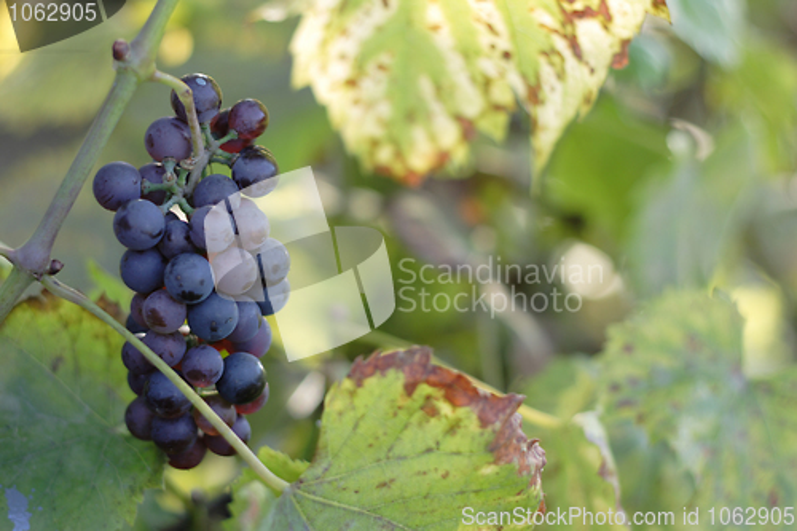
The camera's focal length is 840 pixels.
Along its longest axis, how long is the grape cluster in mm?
117 mm
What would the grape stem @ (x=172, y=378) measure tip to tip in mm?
92 mm
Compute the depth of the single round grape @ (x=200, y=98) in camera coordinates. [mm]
255 mm
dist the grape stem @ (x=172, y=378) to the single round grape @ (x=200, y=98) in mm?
85 mm
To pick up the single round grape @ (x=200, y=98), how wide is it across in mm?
15 mm
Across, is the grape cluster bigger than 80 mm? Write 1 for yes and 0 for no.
0
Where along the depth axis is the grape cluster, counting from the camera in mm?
238 mm
